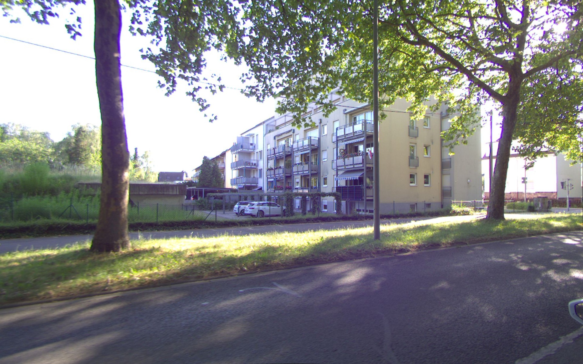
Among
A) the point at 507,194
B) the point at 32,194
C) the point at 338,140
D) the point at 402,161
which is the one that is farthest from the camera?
the point at 507,194

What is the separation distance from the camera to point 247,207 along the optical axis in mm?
28711

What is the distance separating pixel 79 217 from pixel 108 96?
31.2ft

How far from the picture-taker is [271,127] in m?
47.7

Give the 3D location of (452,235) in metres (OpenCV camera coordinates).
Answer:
(4.75, 1.48, 8.92)

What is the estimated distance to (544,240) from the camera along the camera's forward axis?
29.4 ft

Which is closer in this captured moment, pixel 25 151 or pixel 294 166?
pixel 294 166

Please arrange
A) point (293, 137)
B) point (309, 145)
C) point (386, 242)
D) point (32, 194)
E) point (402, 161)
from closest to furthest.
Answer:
point (386, 242) → point (32, 194) → point (402, 161) → point (309, 145) → point (293, 137)

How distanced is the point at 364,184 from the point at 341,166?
339 centimetres

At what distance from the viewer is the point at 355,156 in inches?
1027

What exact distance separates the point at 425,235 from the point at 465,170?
25625mm

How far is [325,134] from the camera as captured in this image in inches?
1283

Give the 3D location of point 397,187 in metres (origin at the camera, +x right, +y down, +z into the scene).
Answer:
(9.44, 0.28, 27.13)

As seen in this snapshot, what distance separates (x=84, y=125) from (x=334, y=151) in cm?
5493

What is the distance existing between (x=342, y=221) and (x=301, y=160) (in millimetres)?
17831

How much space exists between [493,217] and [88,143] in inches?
2801

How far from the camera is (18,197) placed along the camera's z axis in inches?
573

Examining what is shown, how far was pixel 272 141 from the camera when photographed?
4422cm

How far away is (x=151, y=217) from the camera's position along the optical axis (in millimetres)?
12760

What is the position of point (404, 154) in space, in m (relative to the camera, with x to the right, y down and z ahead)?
(10.32, -2.67, 27.79)

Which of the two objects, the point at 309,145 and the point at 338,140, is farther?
the point at 309,145

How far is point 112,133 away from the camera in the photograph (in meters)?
5.78

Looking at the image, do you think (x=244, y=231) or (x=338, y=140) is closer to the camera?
(x=244, y=231)
